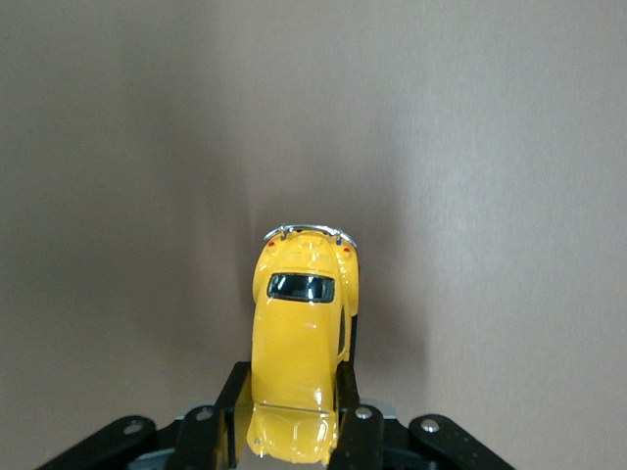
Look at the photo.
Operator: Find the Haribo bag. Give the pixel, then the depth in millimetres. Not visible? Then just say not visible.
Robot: not visible
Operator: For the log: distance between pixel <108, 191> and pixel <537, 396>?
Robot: 219 millimeters.
